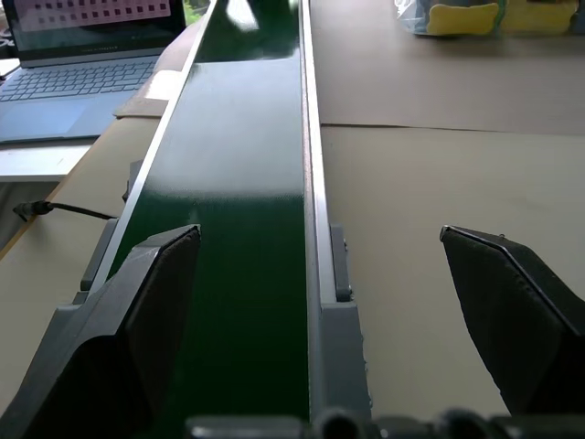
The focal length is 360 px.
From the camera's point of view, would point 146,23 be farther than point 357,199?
Yes

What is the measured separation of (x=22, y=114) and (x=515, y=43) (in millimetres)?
637

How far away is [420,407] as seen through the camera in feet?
0.497

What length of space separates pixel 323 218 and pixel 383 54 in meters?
0.316

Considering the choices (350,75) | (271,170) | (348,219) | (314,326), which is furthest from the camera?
(350,75)

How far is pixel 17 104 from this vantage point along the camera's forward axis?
1.712 ft

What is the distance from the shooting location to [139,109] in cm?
34.6

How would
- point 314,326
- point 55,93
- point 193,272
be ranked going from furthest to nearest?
point 55,93
point 314,326
point 193,272

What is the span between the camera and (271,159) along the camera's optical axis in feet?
0.638

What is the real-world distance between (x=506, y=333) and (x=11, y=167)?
524mm

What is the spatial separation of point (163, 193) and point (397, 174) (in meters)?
0.165

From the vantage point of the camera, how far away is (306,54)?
0.865 ft

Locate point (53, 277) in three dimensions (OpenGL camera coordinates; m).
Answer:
(-0.147, -0.035, -0.219)

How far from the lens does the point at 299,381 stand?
0.391 feet

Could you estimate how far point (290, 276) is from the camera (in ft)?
0.479

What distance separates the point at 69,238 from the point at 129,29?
0.500m

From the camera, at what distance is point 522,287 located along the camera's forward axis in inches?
2.73

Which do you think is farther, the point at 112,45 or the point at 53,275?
the point at 112,45

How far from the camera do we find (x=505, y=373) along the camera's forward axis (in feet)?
0.242

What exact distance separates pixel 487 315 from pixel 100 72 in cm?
65.3

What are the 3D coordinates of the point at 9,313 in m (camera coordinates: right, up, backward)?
(-0.163, -0.053, -0.205)

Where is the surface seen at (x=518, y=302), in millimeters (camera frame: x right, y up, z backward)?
(45, -16, -70)

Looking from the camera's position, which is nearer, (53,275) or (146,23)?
(53,275)
